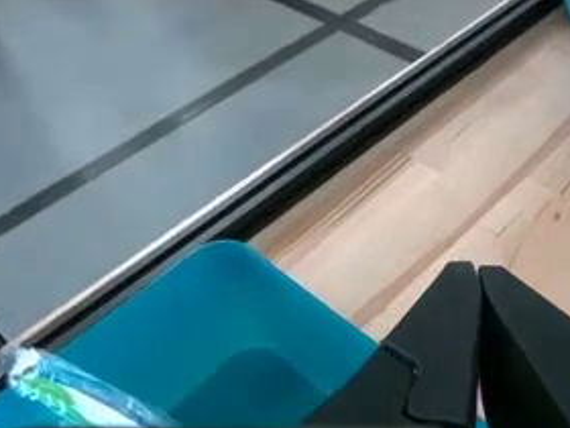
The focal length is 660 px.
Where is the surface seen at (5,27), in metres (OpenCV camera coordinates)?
(-1.053, -0.722, 2.759)

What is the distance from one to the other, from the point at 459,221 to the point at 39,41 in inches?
100.05

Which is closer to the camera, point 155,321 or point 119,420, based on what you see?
point 119,420

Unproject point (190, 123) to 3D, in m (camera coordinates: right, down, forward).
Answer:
(-0.271, -0.273, 2.061)

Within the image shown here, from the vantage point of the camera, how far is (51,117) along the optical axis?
2.23 m

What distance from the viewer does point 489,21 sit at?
1.595 feet

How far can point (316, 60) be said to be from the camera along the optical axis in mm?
2189

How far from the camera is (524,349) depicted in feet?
0.23

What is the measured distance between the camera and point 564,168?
1.268 feet

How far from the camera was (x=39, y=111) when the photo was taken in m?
2.28

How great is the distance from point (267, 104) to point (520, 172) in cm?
170.1

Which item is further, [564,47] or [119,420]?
[564,47]

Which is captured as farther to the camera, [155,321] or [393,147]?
[393,147]

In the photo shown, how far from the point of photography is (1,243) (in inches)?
72.07

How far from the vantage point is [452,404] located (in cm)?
6.1

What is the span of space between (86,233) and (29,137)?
21.18 inches

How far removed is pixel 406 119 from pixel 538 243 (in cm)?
14.2

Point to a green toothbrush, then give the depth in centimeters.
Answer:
(66, 394), 26.6 centimeters
